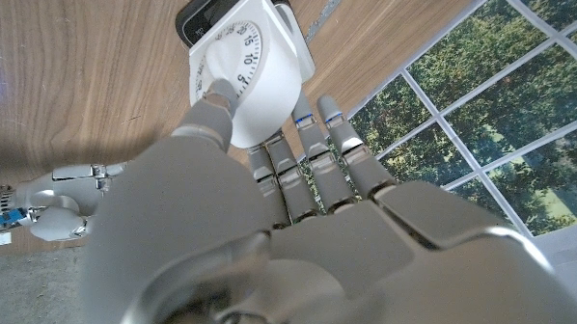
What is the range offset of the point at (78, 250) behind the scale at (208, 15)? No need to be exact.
40 cm

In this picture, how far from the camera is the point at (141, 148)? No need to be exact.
45 cm

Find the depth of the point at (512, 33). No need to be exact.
41 cm

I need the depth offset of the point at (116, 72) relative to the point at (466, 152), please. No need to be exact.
-13 cm

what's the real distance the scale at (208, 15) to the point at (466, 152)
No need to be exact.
52 cm

